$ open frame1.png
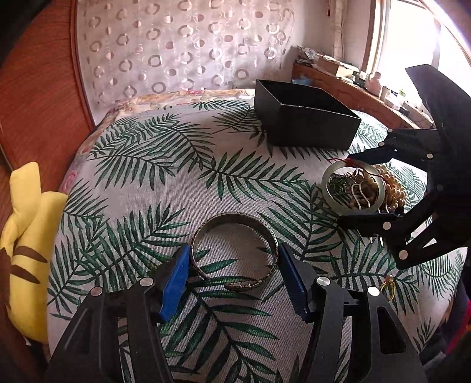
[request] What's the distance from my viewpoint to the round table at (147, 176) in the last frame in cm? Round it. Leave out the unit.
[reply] 18
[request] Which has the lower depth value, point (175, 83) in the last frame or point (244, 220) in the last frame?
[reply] point (244, 220) in the last frame
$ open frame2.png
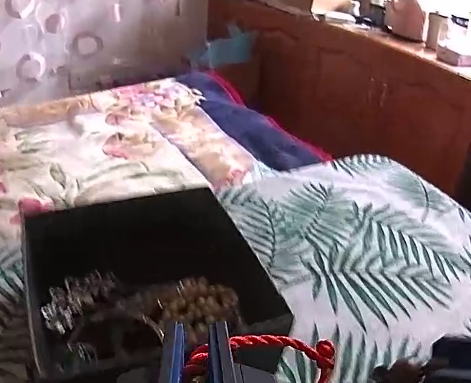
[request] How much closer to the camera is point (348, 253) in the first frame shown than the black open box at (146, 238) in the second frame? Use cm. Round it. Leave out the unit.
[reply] 17
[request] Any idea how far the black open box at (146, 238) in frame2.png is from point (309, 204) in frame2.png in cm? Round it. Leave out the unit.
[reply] 17
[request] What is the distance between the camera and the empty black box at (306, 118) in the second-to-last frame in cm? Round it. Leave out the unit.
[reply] 19
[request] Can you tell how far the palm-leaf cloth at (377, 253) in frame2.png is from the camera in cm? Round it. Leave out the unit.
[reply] 35
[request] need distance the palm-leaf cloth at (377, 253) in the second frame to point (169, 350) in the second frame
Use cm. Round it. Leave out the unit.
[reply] 28
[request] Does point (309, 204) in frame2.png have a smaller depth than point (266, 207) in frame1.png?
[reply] no
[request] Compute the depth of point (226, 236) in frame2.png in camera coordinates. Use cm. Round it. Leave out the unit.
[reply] 28
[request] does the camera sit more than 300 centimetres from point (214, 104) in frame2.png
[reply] no
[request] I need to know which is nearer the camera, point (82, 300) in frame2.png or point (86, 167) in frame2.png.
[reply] point (82, 300) in frame2.png
